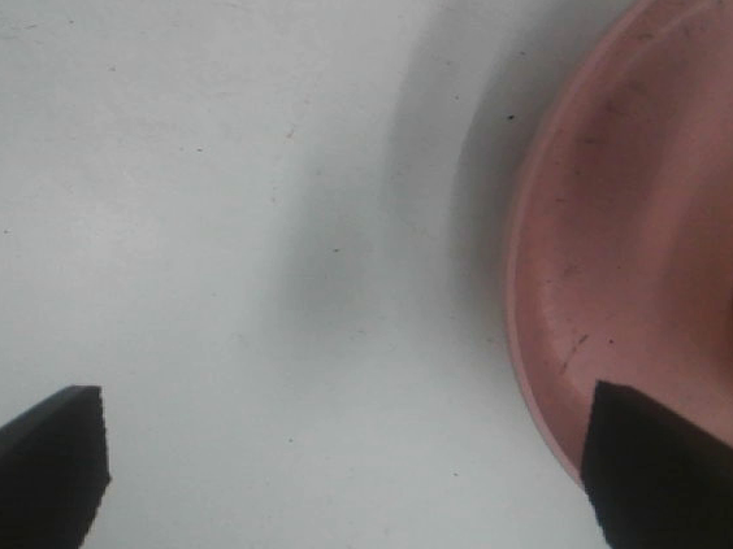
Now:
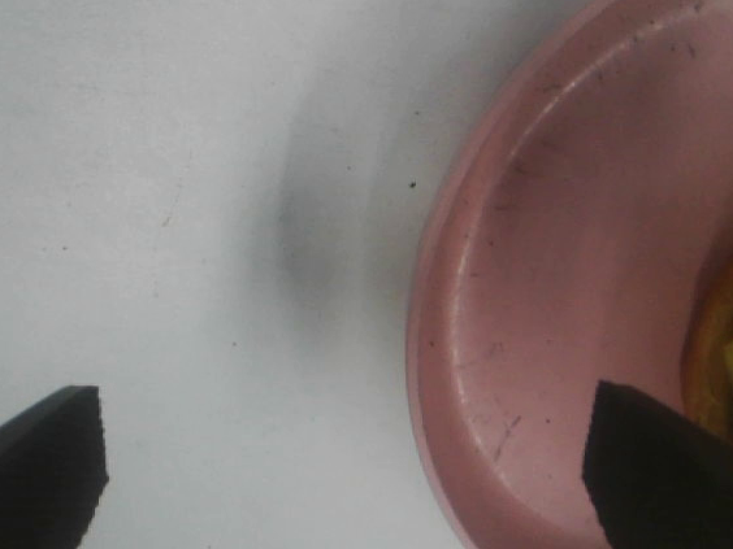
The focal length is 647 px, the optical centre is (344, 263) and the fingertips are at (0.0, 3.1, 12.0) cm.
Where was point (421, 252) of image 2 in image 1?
[514, 177]
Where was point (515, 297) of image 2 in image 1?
[594, 224]
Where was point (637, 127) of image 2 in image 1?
[713, 79]
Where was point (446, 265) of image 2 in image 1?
[538, 189]
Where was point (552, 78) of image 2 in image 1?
[646, 27]
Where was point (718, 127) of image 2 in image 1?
out of view
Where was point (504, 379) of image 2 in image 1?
[576, 300]
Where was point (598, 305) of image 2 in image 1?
[666, 235]
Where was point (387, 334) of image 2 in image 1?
[473, 252]
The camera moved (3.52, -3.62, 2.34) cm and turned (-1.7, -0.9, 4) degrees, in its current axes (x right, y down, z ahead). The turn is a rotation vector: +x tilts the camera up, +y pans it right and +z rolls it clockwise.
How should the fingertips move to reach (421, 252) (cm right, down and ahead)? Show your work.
Same point in image 1: (514, 177)
Lens distortion: small
With the camera's turn undone = (514, 177) rotated by (1.7, 0.9, -4) degrees = (519, 145)
Shift in y = 145 − 252 = -107 px
Pixels from centre = 145 − 263 = -118 px
Depth = (focal length × move down − pixels from centre × move ahead) / shift = (647 × (-3.62) − (-118) × 2.34) / (-107) = (-2342.14 − (-276.12)) / (-107) = -2066.02 / (-107) = 19.3 cm
Right of the camera = (x − centre x) × depth / focal length = (421 − 344) × 19.3 / 647 = 2.3 cm
Down from the camera = (y − centre y) × depth / focal length = (252 − 263) × 19.3 / 647 = -0.3 cm
Offset = (right, down, depth) − fingertips = (2.3, -0.3, 19.3) − (0.0, 3.1, 12.0) = (2.3, -3.4, 7.3) cm
If I closed now, would that point be between the fingertips? no
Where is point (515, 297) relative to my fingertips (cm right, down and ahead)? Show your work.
Same point in image 1: (594, 224)
Lens distortion: small
With the camera's turn undone = (594, 224) rotated by (1.7, 0.9, -4) degrees = (602, 187)
Shift in y = 187 − 297 = -110 px
Pixels from centre = 187 − 263 = -76 px
Depth = (focal length × move down − pixels from centre × move ahead) / shift = (647 × (-3.62) − (-76) × 2.34) / (-110) = (-2342.14 − (-177.84)) / (-110) = -2164.3 / (-110) = 19.7 cm
Right of the camera = (x − centre x) × depth / focal length = (515 − 344) × 19.7 / 647 = 5.2 cm
Down from the camera = (y − centre y) × depth / focal length = (297 − 263) × 19.7 / 647 = 1.0 cm
Offset = (right, down, depth) − fingertips = (5.2, 1.0, 19.7) − (0.0, 3.1, 12.0) = (5.2, -2.1, 7.7) cm
If I closed now, would that point be between the fingertips? no
